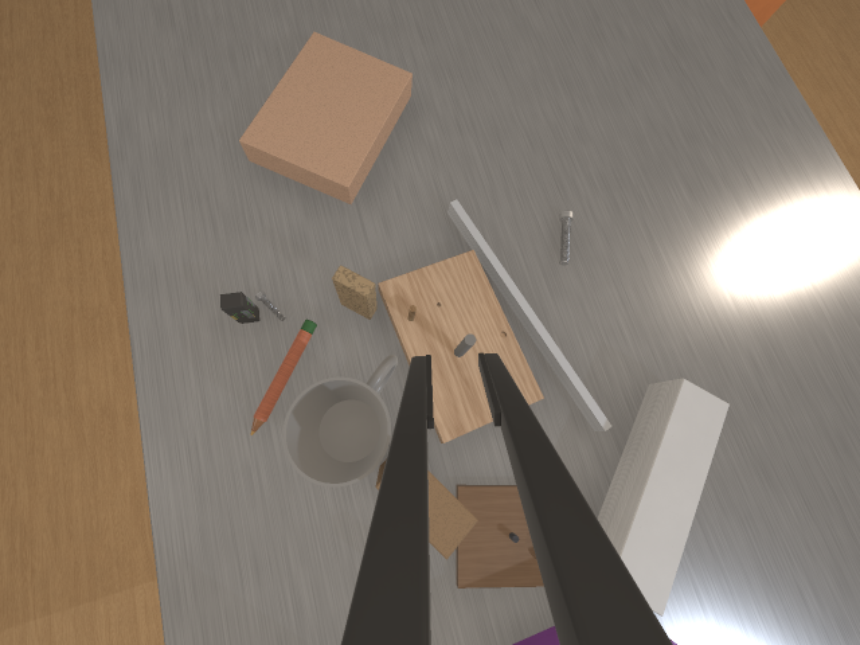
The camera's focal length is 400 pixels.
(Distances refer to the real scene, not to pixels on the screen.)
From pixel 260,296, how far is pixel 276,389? about 9.9 cm
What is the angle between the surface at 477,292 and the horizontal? about 0°
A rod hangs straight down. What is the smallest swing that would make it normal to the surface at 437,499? about 0°
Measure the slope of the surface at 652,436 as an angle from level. about 90°
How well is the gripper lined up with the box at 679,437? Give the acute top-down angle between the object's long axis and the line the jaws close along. about 58°
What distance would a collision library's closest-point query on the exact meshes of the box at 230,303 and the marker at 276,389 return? about 4.3 cm
